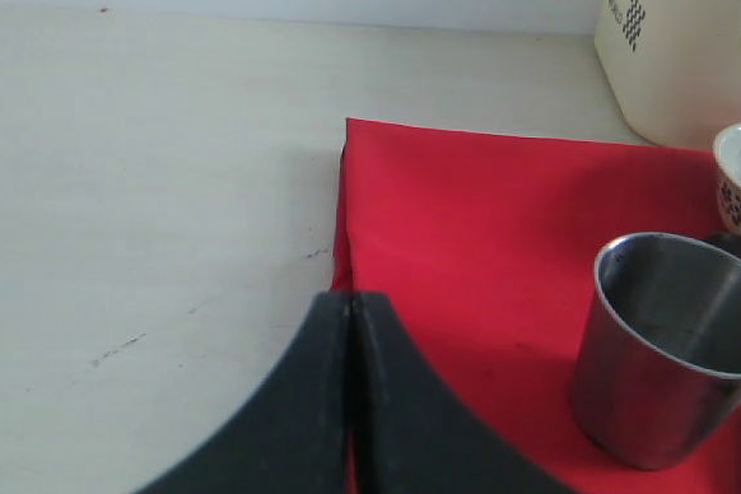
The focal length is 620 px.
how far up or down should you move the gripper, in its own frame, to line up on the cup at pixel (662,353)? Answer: down 2.8 in
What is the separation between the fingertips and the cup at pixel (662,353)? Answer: roughly 6.4 in
